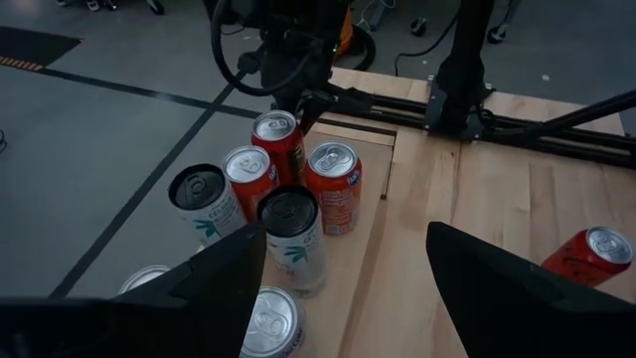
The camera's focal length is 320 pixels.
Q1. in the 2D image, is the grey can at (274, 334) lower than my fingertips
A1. yes

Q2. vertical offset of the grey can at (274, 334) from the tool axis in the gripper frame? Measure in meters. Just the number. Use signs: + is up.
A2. -0.139

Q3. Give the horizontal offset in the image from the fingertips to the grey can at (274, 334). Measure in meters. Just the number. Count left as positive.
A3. 0.045

